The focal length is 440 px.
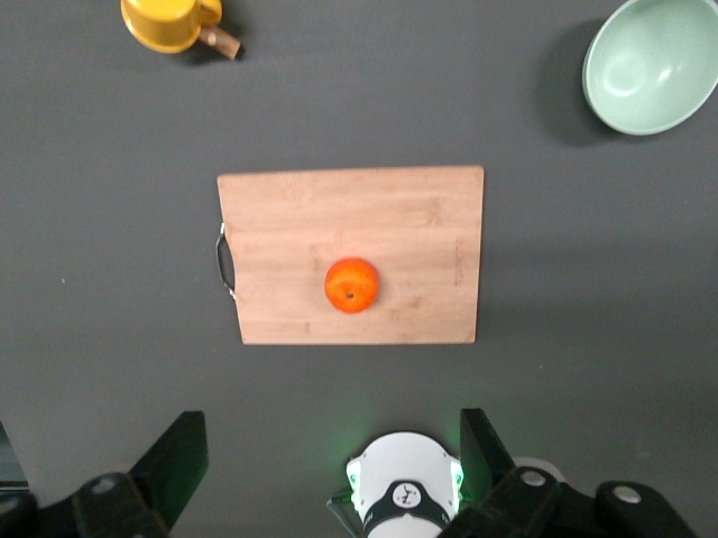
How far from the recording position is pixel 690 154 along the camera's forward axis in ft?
1.681

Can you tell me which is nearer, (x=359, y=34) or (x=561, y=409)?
(x=359, y=34)

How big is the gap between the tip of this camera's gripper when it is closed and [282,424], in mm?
554

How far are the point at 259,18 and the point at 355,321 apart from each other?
0.387 metres

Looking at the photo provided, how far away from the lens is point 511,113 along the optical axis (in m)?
0.509

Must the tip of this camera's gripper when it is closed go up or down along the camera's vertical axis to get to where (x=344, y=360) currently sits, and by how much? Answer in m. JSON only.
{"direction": "down", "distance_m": 0.064}

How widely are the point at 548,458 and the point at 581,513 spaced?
66.2 cm

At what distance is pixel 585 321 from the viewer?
591 millimetres

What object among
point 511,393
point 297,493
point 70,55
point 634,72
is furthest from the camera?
point 297,493

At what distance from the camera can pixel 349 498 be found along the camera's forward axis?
0.710 meters

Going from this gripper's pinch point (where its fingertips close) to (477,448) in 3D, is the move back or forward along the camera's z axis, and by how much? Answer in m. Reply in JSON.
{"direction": "back", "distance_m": 0.038}

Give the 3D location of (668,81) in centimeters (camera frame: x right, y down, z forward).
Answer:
(33.5, -21.1, 47.2)

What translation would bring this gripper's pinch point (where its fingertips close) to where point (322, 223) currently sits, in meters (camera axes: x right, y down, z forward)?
(-0.040, -0.126, 0.392)

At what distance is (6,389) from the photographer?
686mm

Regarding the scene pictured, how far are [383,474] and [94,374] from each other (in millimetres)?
467

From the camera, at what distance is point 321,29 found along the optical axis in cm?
49.1

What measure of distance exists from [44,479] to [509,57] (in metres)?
0.971

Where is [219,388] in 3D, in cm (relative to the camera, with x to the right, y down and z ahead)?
(-21.9, 17.5, 66.2)

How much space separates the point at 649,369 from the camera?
610 mm

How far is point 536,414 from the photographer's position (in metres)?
0.645

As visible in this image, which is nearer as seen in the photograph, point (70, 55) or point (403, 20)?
point (403, 20)

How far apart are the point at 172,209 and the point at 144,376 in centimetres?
27.2

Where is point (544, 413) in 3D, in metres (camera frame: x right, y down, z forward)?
(0.271, 0.207, 0.643)

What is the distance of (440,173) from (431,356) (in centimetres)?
25.9

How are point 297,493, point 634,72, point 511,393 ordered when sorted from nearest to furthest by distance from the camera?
point 634,72 → point 511,393 → point 297,493

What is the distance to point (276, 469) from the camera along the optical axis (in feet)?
2.326
